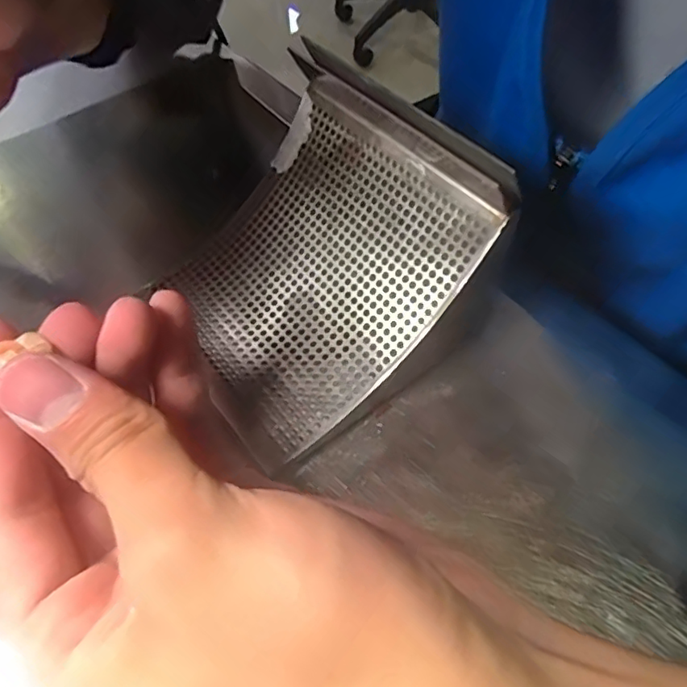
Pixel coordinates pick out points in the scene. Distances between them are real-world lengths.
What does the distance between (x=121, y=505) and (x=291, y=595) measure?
4.1 centimetres

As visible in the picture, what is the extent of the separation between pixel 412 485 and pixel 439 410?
0.096ft

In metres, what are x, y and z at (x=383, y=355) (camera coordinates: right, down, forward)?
(0.013, 0.004, 0.191)

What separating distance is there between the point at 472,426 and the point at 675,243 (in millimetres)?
117

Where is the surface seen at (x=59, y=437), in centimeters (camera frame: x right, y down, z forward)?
(-6.5, 2.1, 13.1)

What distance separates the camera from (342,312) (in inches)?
7.97

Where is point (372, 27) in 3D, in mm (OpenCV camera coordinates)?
(94, -1038, 1889)

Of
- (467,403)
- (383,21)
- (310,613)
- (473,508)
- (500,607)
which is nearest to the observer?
(310,613)

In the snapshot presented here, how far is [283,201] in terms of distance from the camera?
22.4 cm

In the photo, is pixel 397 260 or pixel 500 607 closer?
pixel 500 607

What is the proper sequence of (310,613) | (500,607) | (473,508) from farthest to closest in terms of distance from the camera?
(473,508)
(500,607)
(310,613)

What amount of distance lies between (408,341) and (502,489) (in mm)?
56

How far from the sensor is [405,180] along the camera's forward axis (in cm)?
19.3

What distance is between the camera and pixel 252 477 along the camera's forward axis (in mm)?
165

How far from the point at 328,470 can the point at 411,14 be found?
2179 mm

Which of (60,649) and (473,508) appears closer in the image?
(60,649)

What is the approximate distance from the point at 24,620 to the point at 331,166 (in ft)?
0.55

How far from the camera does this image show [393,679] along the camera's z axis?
0.10 metres

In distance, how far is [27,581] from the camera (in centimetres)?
12.5

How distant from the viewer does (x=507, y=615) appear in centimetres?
12.5

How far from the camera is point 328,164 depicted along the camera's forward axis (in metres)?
0.21

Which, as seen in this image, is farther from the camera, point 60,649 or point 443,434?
point 443,434

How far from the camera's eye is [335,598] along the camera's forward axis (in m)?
0.10
